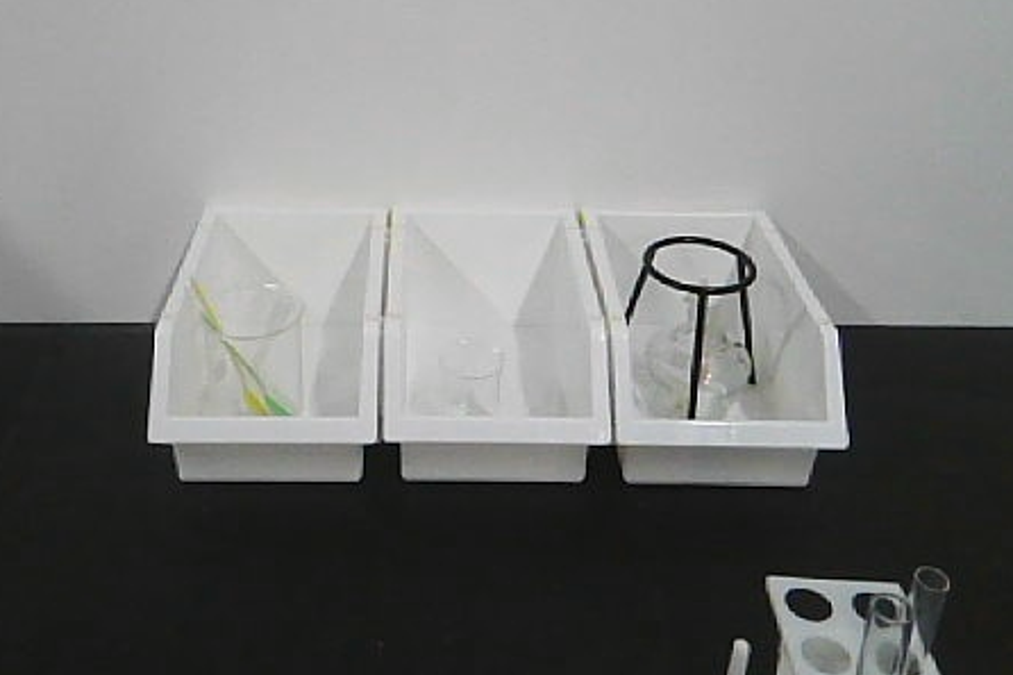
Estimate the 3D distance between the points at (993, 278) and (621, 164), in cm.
34.6
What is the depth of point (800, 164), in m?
0.93
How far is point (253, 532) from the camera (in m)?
0.74
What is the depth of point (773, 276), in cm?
87.6
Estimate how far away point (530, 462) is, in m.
0.78
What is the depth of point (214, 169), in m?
0.92
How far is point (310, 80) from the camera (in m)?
0.90
